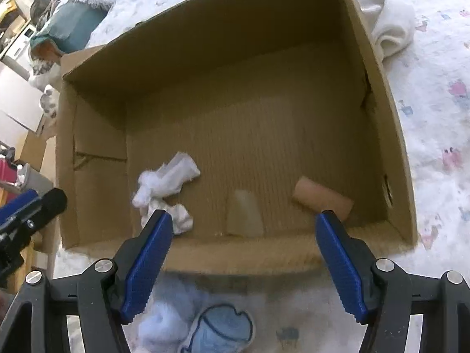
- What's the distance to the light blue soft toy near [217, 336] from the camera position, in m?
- 0.146 m.
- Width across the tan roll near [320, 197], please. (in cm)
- 2.3 cm.
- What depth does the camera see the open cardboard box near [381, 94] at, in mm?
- 121 mm.
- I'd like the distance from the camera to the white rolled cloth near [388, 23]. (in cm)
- 20.1 cm.
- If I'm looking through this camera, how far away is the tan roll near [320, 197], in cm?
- 20.2 cm.
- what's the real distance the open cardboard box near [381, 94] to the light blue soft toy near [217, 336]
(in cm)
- 18.7 cm.
